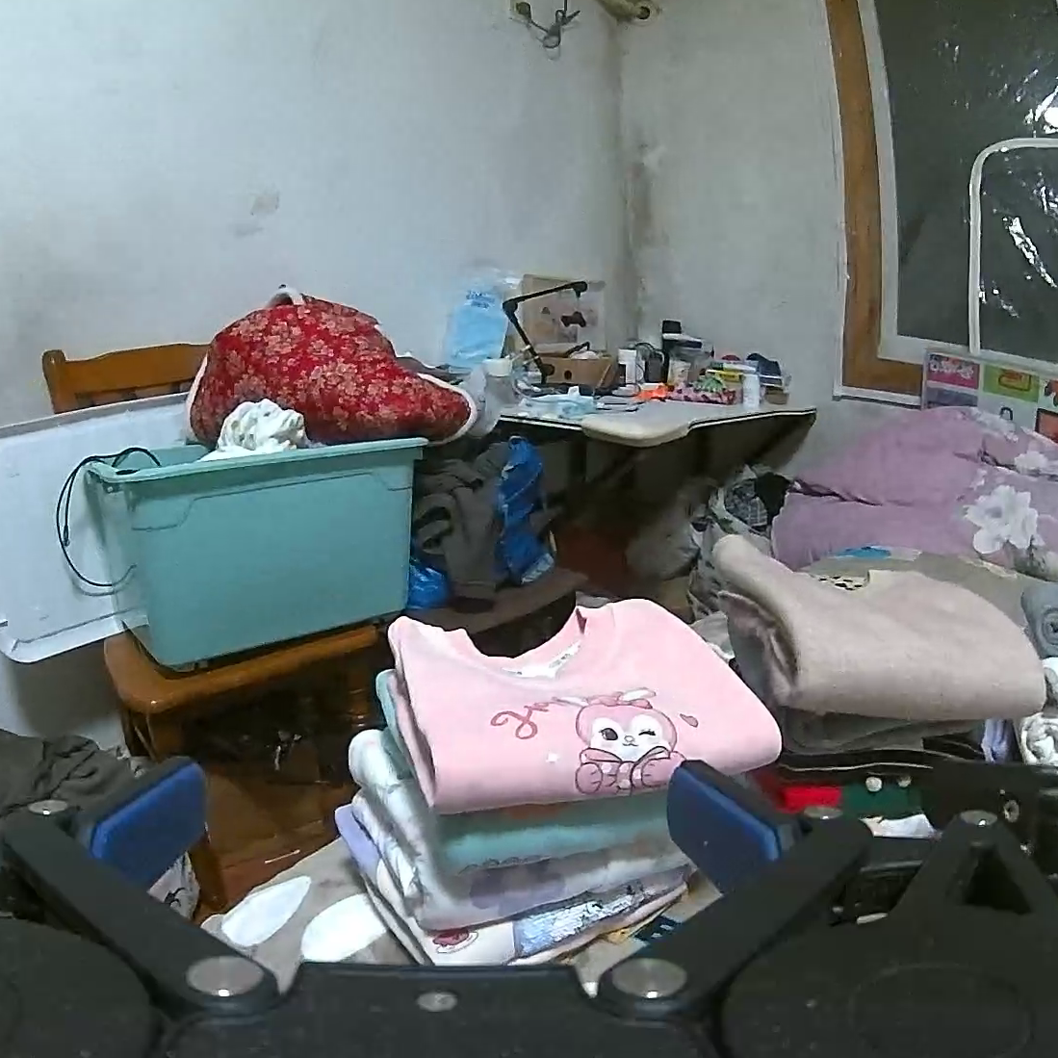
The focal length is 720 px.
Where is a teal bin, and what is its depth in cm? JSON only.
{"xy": [250, 551], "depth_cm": 99.5}
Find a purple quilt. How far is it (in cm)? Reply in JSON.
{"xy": [941, 481], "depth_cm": 132.7}
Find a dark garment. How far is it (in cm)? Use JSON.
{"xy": [459, 525], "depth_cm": 121.7}
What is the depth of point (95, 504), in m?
1.08
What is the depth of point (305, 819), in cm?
145.3
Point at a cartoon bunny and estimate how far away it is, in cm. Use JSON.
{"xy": [630, 742], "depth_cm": 35.1}
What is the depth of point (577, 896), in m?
0.40
